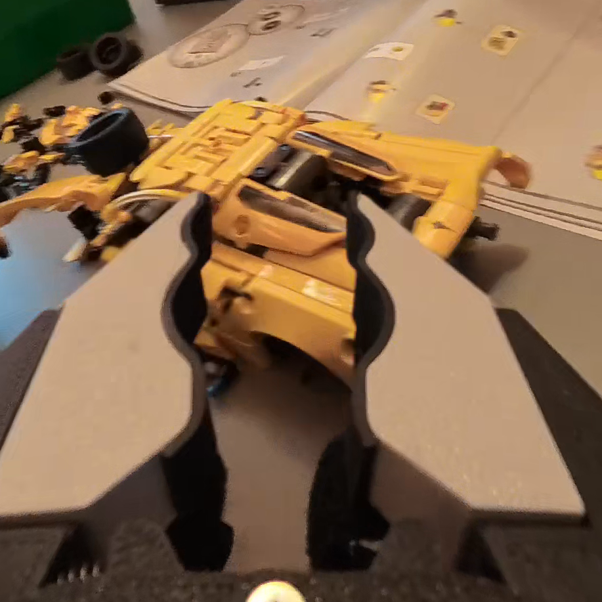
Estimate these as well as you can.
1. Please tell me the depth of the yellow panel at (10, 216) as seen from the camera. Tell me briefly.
0.190 metres from the camera.
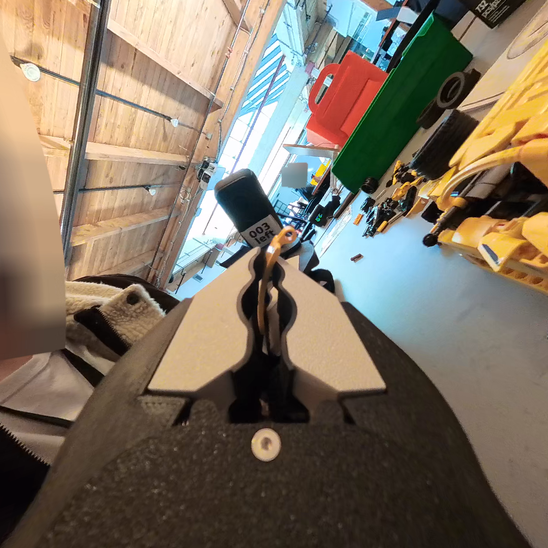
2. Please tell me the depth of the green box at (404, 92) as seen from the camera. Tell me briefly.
0.465 metres from the camera.
